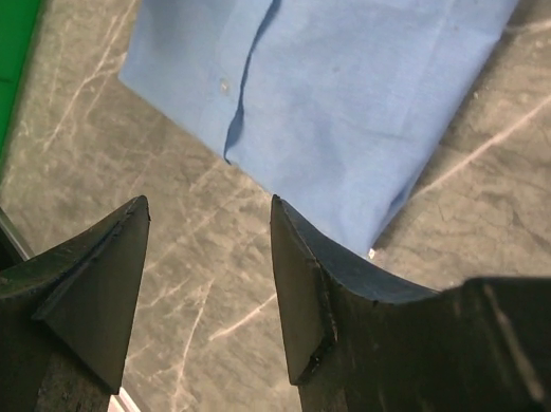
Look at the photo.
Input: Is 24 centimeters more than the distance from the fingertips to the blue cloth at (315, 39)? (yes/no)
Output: Yes
